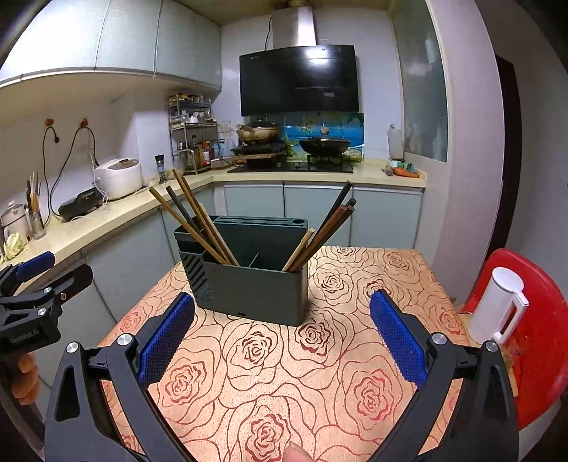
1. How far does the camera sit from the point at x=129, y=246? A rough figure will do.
Roughly 711 mm from the viewpoint.
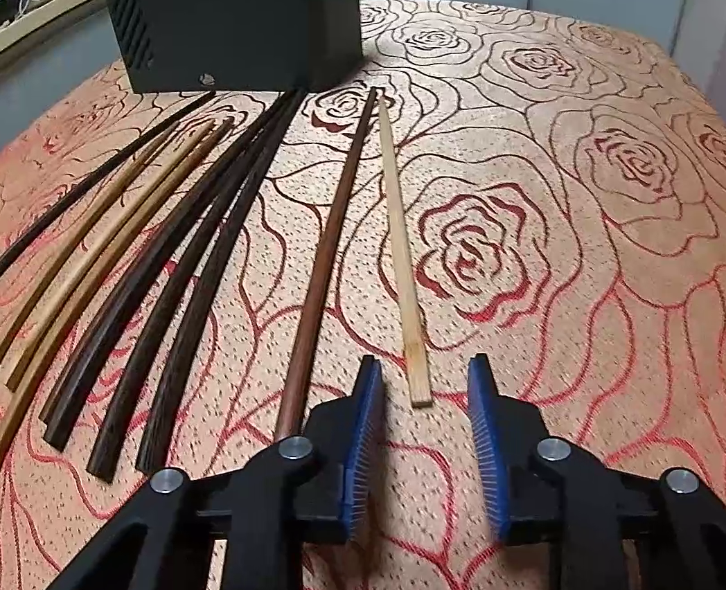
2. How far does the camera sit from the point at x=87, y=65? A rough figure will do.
Roughly 656 mm from the viewpoint.
